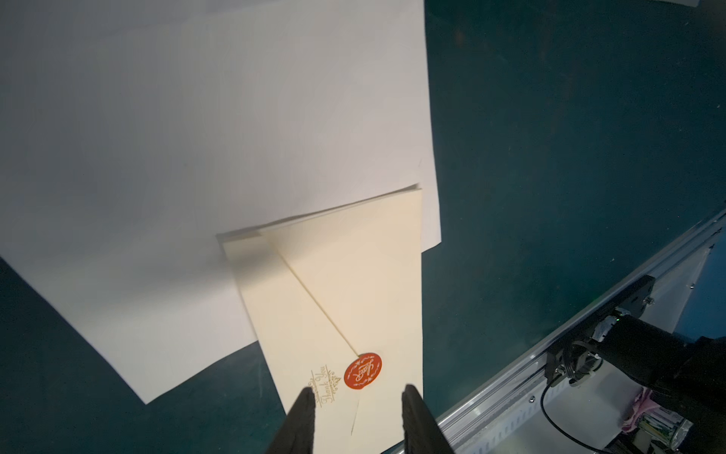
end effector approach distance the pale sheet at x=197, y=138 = 1.8 inches
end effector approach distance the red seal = 2.6 inches
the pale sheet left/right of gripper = Left
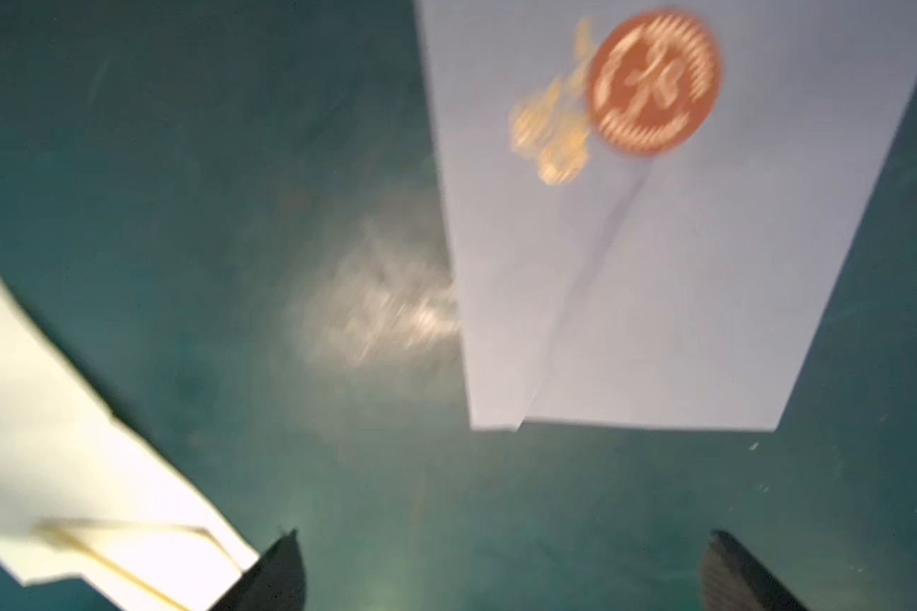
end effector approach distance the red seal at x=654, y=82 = 2.3 inches
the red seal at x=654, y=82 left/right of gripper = Right
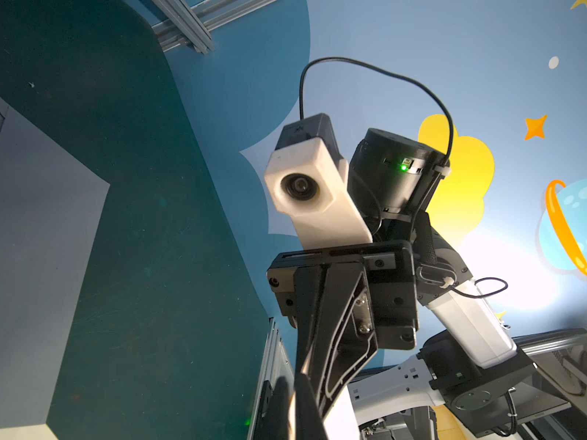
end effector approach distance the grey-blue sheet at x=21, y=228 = 4.3 inches
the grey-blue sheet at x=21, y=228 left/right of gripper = Left
